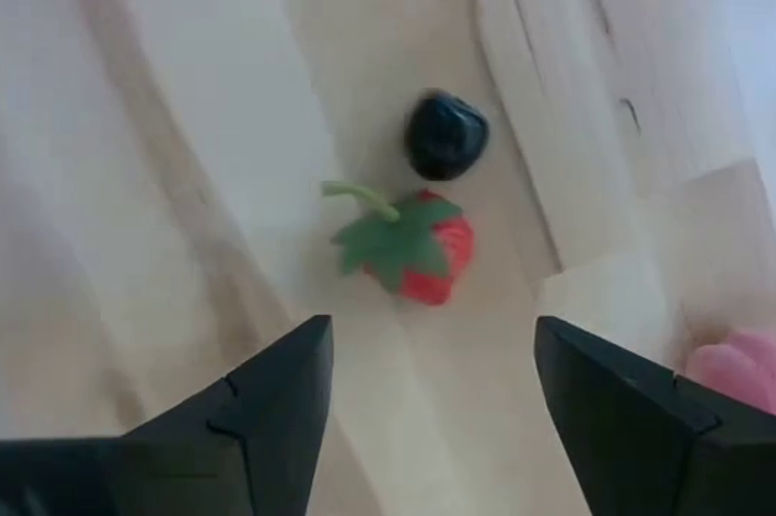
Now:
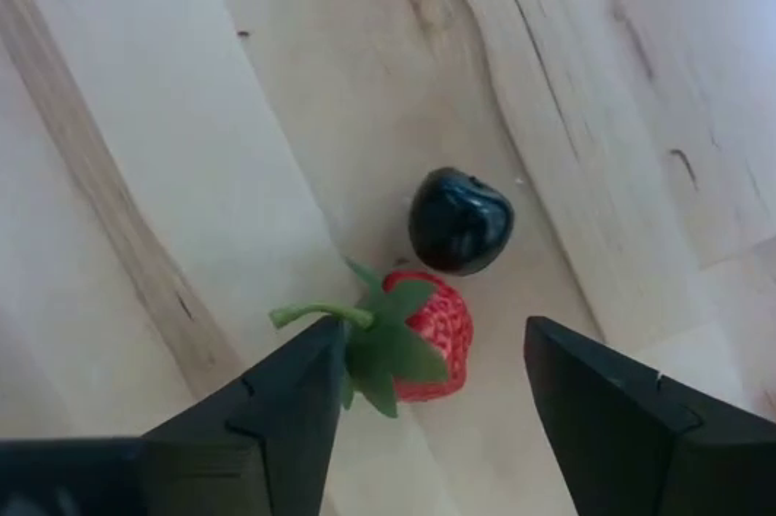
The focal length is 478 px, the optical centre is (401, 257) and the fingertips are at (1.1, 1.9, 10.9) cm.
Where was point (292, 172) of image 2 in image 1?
[306, 89]
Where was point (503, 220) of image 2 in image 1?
[481, 134]
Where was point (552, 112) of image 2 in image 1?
[524, 51]
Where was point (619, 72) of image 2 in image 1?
[583, 26]
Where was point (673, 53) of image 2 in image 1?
[628, 15]
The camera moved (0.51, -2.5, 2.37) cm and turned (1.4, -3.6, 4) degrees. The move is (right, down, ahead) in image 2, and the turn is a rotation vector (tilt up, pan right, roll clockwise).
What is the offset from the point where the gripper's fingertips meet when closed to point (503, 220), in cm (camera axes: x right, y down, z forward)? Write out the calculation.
Same point in image 1: (481, 134)
Lens distortion: small
Corrected for the turn = (481, 134) rotated by (-1.4, 3.6, -4) degrees = (503, 139)
Disparity in y = 139 - 220 = -81 px
Pixels from centre = 139 - 257 = -118 px
Depth = (focal length · move down - pixels from centre · move ahead) / disparity = (478 · (-2.5) - (-118) · 2.37) / (-81) = (-1195 - (-279.66)) / (-81) = -915.34 / (-81) = 11.3 cm
Right of the camera = (x - centre x) · depth / focal length = (503 - 401) · 11.3 / 478 = 2.4 cm
Down from the camera = (y - centre y) · depth / focal length = (220 - 257) · 11.3 / 478 = -0.9 cm
From the fingertips = (right, down, depth) - fingertips = (2.4, -0.9, 11.3) - (1.1, 1.9, 10.9) = (1.3, -2.8, 0.4) cm
Between the fingers? no
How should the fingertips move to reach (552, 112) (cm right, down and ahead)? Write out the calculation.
Same point in image 1: (524, 51)
Lens distortion: small
Corrected for the turn = (524, 51) rotated by (-1.4, 3.6, -4) degrees = (541, 52)
Disparity in y = 52 - 112 = -60 px
Pixels from centre = 52 - 257 = -205 px
Depth = (focal length · move down - pixels from centre · move ahead) / disparity = (478 · (-2.5) - (-205) · 2.37) / (-60) = (-1195 - (-485.85)) / (-60) = -709.15 / (-60) = 11.8 cm
Right of the camera = (x - centre x) · depth / focal length = (552 - 401) · 11.8 / 478 = 3.7 cm
Down from the camera = (y - centre y) · depth / focal length = (112 - 257) · 11.8 / 478 = -3.6 cm
From the fingertips = (right, down, depth) - fingertips = (3.7, -3.6, 11.8) - (1.1, 1.9, 10.9) = (2.6, -5.5, 0.9) cm
Between the fingers? no
